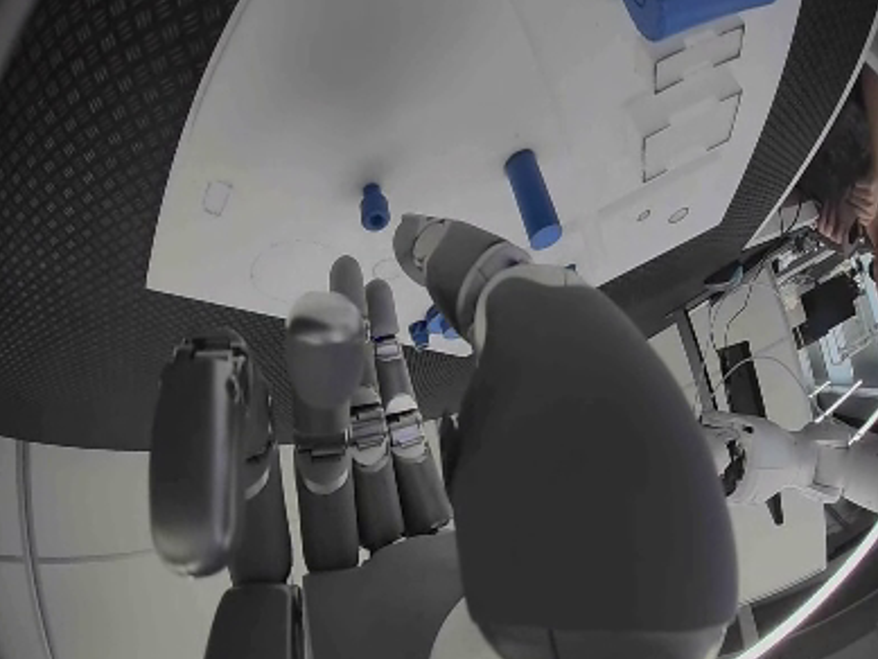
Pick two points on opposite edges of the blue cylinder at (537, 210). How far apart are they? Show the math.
Real span ≈ 4.3 cm
Edges: (517, 151), (549, 245)
Span in the image = √((549 − 517)² + (245 − 151)²) = 99 px
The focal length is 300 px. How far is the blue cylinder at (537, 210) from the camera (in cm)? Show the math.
Distance = focal length × real span ÷ span in the image = 300 × 4.3 ÷ 99 = 13.0 cm
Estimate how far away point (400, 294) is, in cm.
24.2
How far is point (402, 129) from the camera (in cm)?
11.5
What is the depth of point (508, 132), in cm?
12.7
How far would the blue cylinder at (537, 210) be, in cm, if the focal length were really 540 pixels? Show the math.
Distance = focal length × real span ÷ span in the image = 540 × 4.3 ÷ 99 = 23.5 cm
